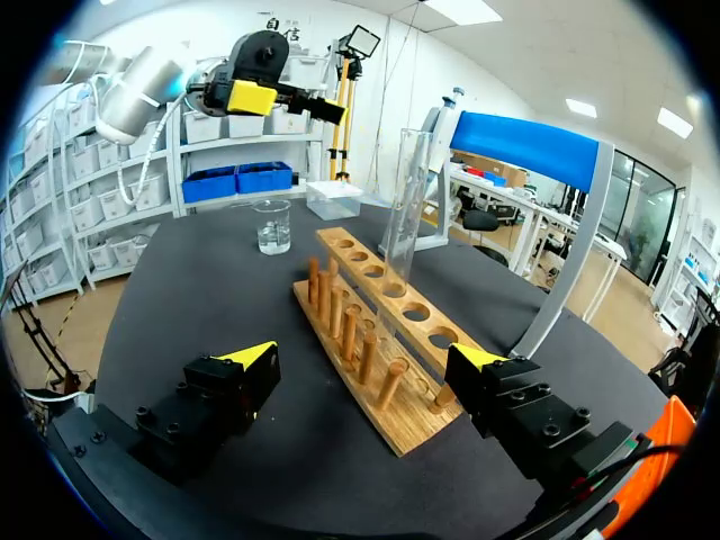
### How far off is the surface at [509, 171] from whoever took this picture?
258.7 cm or so.

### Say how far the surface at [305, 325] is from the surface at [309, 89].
Close to 182.1 cm.

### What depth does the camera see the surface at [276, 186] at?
The camera is 159.8 cm from the surface at [276, 186].

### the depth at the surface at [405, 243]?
16.7 cm or so.

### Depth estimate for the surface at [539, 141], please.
19.7 cm, roughly.

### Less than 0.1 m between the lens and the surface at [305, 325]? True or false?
False.

